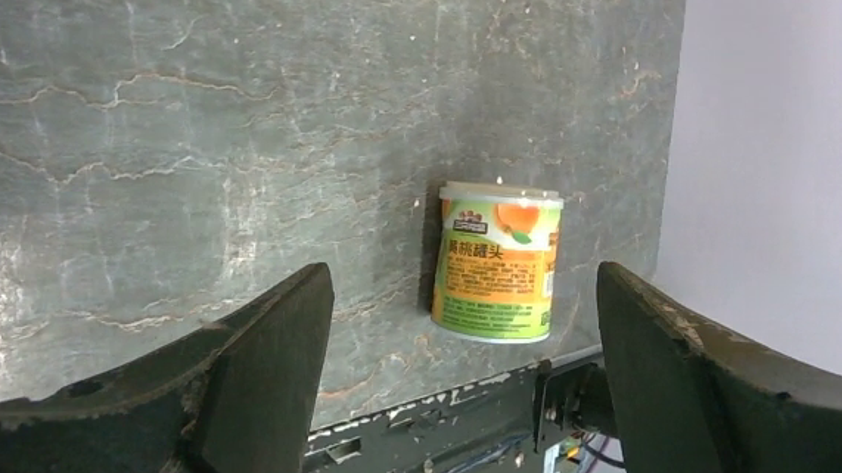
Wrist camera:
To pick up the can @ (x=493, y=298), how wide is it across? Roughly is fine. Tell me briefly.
Maybe 69mm.
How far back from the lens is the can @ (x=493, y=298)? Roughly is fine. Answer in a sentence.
It's 324mm away.
